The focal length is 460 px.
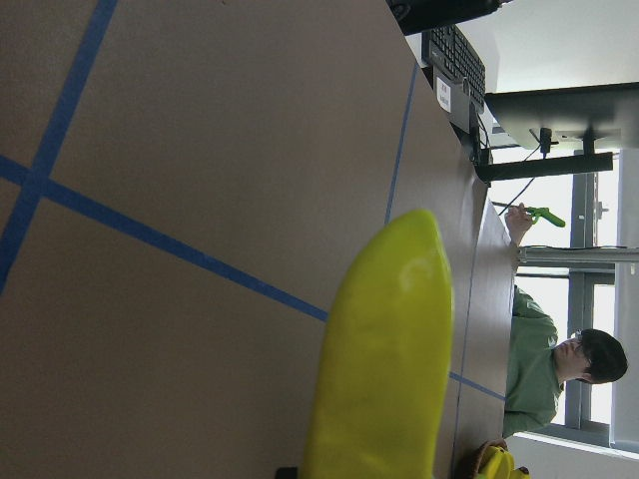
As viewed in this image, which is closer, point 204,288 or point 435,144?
point 204,288

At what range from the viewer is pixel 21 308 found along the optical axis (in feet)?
0.768

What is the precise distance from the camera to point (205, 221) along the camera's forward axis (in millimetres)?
336

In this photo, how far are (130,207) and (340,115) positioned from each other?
0.896 ft

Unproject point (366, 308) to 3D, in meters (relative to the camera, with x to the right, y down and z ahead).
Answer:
(0.013, 0.019, 0.131)

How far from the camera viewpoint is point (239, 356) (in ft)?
1.201

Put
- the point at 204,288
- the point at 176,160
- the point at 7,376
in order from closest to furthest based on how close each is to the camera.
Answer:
1. the point at 7,376
2. the point at 176,160
3. the point at 204,288

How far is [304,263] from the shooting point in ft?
1.440

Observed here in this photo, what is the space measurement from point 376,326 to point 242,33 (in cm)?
31.1

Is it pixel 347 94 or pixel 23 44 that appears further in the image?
pixel 347 94

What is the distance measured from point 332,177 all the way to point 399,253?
0.350 meters

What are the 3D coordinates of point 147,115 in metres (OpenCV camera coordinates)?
(-0.109, -0.080, 0.295)

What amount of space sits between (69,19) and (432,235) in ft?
0.775

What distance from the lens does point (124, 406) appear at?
11.14 inches

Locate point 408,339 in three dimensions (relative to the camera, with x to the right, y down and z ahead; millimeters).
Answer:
(25, 27, 129)

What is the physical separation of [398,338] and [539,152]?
1.121 m

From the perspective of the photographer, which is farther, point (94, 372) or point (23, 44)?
point (94, 372)

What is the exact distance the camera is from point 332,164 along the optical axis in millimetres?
479

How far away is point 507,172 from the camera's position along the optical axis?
1.082 m

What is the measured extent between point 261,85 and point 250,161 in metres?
0.066

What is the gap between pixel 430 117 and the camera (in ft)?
2.341

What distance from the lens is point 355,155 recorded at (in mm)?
519

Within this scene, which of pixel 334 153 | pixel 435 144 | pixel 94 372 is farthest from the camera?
pixel 435 144
